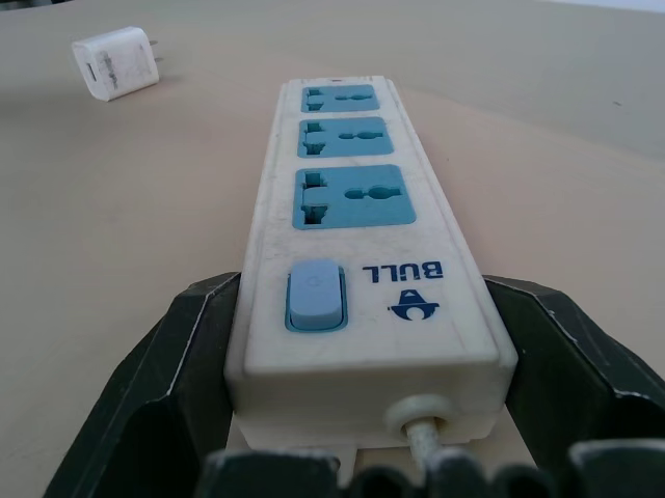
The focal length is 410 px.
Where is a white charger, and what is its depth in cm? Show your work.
Pixel: (117, 64)
Endpoints: (82, 74), (153, 52)
Span in the image = sqrt((153 - 82)**2 + (74 - 52)**2) = 74 px
Actual span ~ 5.2 cm
Distance from the camera = focal length * actual span / span in the image = 410 * 5.2 / 74 = 28.8 cm
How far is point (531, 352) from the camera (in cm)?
7.1
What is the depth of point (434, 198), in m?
0.113
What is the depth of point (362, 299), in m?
0.083
